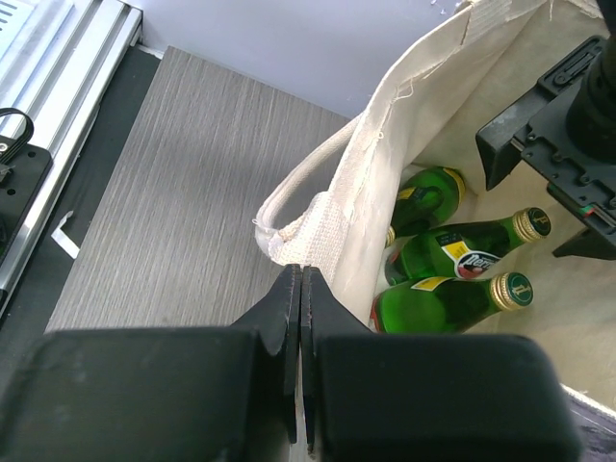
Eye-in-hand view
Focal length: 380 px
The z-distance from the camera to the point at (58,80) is 38.0 centimeters.
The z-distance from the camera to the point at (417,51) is 22.1 centimeters.
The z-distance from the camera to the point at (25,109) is 35.8 centimeters.
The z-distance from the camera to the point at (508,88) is 31.4 centimeters.
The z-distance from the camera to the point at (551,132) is 23.1 centimeters.
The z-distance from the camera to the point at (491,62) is 29.9 centimeters.
